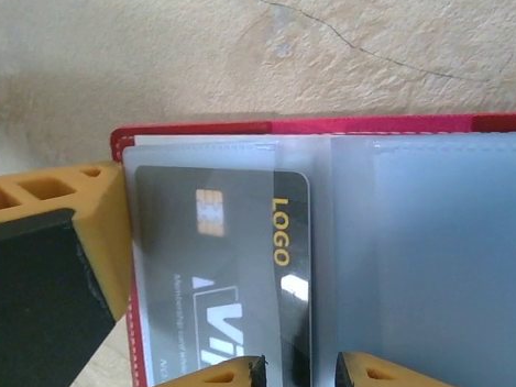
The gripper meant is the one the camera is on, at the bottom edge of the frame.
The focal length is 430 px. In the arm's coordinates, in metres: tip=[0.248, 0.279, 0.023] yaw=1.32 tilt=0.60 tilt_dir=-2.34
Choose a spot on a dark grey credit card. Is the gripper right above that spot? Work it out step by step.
Dark grey credit card: pixel (212, 275)
Going straight down, the gripper lands at: (312, 363)
Offset right in the image ~ -0.029 m
Offset up in the image ~ 0.016 m
Image right, in the arm's axes = (cos(yaw), sin(yaw)) = (cos(1.32), sin(1.32)) = (0.248, 0.969)
Image up, in the arm's axes = (-sin(yaw), cos(yaw)) = (-0.969, 0.248)
Move = offset right * image right + offset up * image up = -0.029 * (0.248, 0.969) + 0.016 * (-0.969, 0.248) = (-0.023, -0.024) m
New position = tip + move = (0.248, 0.279) + (-0.023, -0.024) = (0.225, 0.255) m
Length of the move = sqrt((-0.023)**2 + (-0.024)**2) = 0.033 m
Lined up (within 0.02 m)? 0.033 >= 0.02, so no
